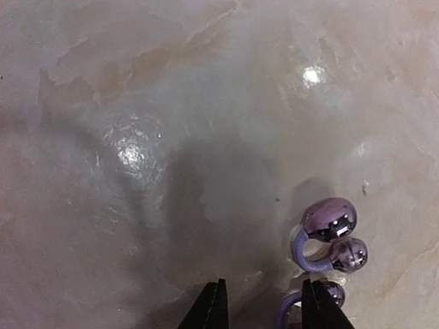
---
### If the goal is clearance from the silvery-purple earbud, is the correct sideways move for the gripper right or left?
Left

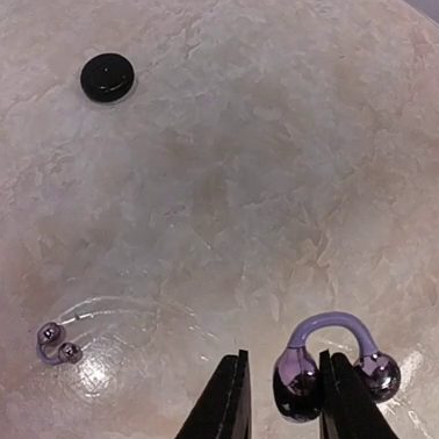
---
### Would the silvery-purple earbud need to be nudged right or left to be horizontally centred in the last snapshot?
Right

